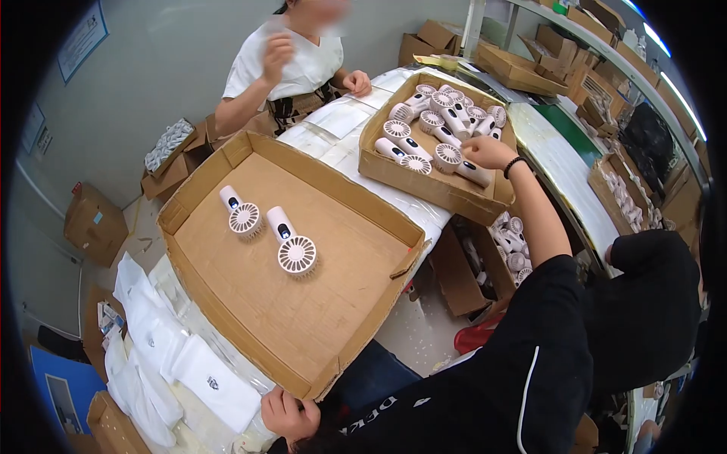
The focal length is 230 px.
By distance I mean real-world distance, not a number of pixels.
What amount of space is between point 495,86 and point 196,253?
1178 mm

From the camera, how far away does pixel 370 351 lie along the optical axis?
50.9 cm

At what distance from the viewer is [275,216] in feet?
1.285

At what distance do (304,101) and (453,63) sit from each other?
677 mm

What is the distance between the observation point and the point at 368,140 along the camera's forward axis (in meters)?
0.462

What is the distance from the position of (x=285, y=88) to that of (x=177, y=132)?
1.207 m

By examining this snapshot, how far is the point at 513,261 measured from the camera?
2.180 feet

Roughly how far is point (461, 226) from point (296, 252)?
0.700 metres

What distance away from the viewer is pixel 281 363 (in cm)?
31.0

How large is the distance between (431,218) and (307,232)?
234 mm

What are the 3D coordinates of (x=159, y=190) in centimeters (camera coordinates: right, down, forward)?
(-151.8, -35.8, 120.7)

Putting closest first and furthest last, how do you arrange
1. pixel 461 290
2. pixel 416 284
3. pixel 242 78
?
pixel 242 78, pixel 461 290, pixel 416 284

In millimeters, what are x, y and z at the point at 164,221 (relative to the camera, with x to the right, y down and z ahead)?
(-423, -36, 363)

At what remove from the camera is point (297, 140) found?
520 millimetres

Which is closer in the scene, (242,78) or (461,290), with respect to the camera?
(242,78)

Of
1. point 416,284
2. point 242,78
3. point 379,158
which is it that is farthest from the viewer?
point 416,284

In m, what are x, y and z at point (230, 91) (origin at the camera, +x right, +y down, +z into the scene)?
(-0.366, -0.407, 0.472)

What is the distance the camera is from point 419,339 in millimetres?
1022

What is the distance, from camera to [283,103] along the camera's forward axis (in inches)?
25.41

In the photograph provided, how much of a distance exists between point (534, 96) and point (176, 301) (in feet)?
5.026

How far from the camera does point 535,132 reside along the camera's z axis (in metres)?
0.598

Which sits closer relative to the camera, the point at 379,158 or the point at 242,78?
the point at 379,158
